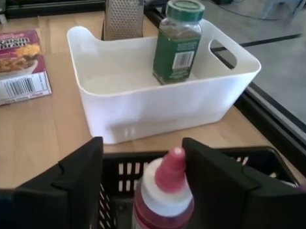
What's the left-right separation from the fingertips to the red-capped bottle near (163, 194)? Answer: Just about 9 millimetres to the right.
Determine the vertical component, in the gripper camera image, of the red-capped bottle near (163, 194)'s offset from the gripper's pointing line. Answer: Around 21 millimetres down, I think.
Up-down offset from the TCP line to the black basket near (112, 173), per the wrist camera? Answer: A correction of 56 millimetres down.
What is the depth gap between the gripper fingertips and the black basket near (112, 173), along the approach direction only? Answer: Around 51 millimetres to go.
